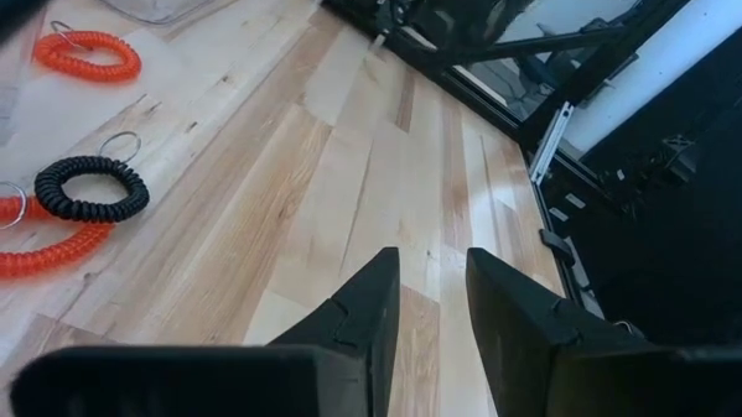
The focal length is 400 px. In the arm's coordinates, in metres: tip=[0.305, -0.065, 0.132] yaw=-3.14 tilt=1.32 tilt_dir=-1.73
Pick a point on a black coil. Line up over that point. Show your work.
Black coil: at (72, 210)
Where the gripper would land: below the picture
Error right in the picture ≈ -0.119 m
Error up in the picture ≈ 0.068 m
Picture right, in the arm's axes = (cos(yaw), sin(yaw)) = (cos(-3.14), sin(-3.14)) = (-1.000, -0.002)
Picture up, in the arm's axes = (-sin(yaw), cos(yaw)) = (0.002, -1.000)
Move = error right * picture right + error up * picture up = -0.119 * (-1.000, -0.002) + 0.068 * (0.002, -1.000) = (0.119, -0.068) m
Goal = tip + move = (0.305, -0.065) + (0.119, -0.068) = (0.424, -0.133) m
Distance to move = sqrt(0.119^2 + (-0.068)^2) = 0.137 m
Lined up before moving (within 0.02 m)? 0.137 >= 0.02, so no
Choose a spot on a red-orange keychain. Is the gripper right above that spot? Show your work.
Red-orange keychain: at (65, 41)
Where the gripper would land: below the picture
Error right in the picture ≈ -0.199 m
Error up in the picture ≈ 0.194 m
Picture right, in the arm's axes = (cos(yaw), sin(yaw)) = (cos(-3.14), sin(-3.14)) = (-1.000, -0.002)
Picture up, in the arm's axes = (-sin(yaw), cos(yaw)) = (0.002, -1.000)
Move = error right * picture right + error up * picture up = -0.199 * (-1.000, -0.002) + 0.194 * (0.002, -1.000) = (0.199, -0.194) m
Goal = tip + move = (0.305, -0.065) + (0.199, -0.194) = (0.504, -0.259) m
Distance to move = sqrt(0.199^2 + (-0.194)^2) = 0.278 m
Lined up (within 0.02 m)? 0.278 >= 0.02, so no
